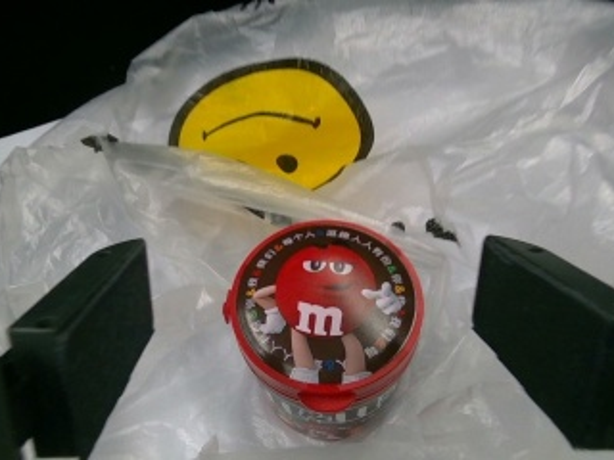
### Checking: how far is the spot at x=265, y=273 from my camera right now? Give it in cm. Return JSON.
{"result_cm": 14.5}

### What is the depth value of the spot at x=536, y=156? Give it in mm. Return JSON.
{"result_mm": 144}

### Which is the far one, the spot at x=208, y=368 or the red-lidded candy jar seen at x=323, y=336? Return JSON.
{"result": "spot at x=208, y=368"}

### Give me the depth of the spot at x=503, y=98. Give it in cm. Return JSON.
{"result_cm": 16.0}

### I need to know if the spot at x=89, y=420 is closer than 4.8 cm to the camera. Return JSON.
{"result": false}

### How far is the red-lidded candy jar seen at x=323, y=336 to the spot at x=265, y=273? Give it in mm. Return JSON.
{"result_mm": 31}

